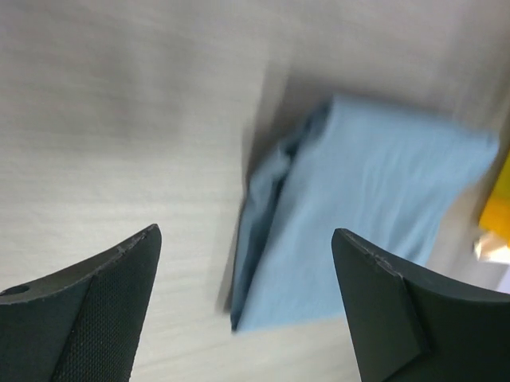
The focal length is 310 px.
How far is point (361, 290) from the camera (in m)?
0.111
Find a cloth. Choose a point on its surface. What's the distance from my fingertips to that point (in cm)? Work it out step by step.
Where the fingertips would meet: pixel (248, 231), depth ≈ 14.9 cm
Cloth: pixel (372, 169), depth ≈ 24.7 cm
Forward = object depth − fingertip depth = 24.7 − 14.9 = 9.8 cm
Right of the fingertips ≈ 9.6 cm
Down from the fingertips ≈ -3.7 cm
Distance = √(forward² + right² + down²) = √(9.8² + 9.6² + (-3.7)²) = 14.2 cm
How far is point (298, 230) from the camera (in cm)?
24.8
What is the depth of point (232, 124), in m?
0.218
